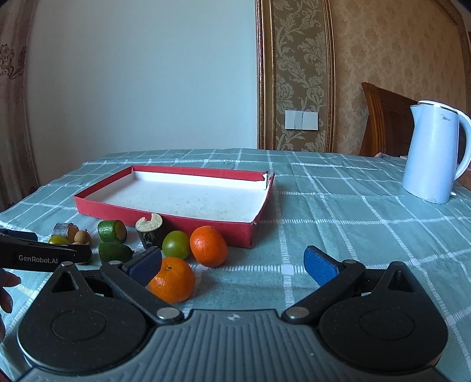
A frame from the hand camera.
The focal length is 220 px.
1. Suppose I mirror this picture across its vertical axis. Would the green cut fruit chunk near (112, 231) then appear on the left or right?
right
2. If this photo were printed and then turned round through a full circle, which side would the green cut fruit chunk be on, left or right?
left
